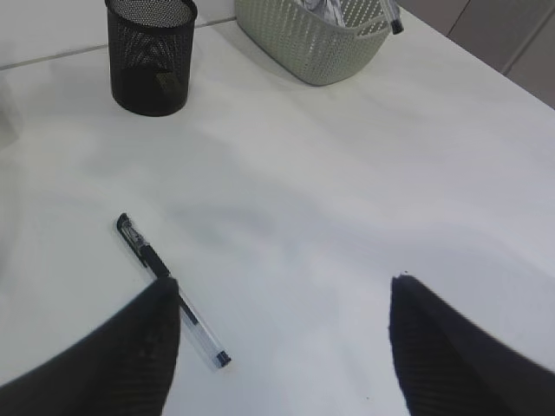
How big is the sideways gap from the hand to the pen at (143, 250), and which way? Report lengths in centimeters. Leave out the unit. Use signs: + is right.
-11.2

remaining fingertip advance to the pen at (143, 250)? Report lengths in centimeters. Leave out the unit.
20.2

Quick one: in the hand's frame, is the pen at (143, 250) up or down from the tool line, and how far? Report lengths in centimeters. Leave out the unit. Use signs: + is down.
9.3

